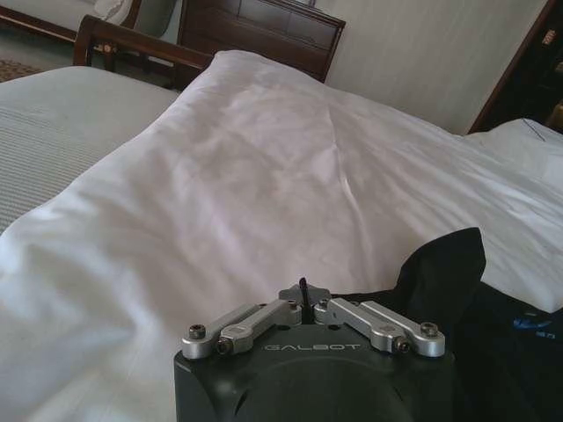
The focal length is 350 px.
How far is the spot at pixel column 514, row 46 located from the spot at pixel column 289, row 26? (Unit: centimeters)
About 201.1 centimeters apart.
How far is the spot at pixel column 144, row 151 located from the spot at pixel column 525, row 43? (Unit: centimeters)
About 360.2 centimeters apart.
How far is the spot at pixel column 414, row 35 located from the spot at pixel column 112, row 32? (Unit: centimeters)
About 261.9 centimeters apart.
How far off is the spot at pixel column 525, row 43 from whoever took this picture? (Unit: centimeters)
290.0 centimeters, roughly.
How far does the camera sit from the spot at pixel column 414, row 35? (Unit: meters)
I'd say 2.963 meters.
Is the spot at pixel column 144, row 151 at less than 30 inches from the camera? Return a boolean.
True
